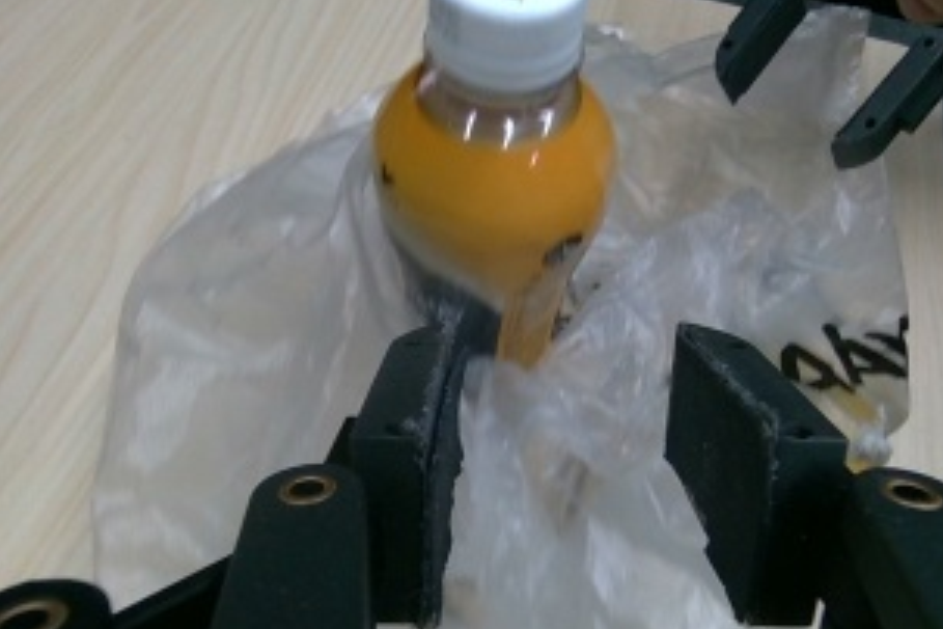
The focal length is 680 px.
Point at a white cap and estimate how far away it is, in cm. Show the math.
Position in the image: (505, 32)
Endpoints: (431, 28), (583, 28)
Size in the image = 583 − 431 = 152 px
Physical size ≈ 2.8 cm
Distance from the camera = focal length × physical size / size in the image = 680 × 2.8 / 152 = 12.5 cm
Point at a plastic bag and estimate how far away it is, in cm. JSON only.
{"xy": [742, 247], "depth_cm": 24.0}
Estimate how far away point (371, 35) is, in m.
0.364
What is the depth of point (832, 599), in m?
0.074
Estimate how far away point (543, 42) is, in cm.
12.3
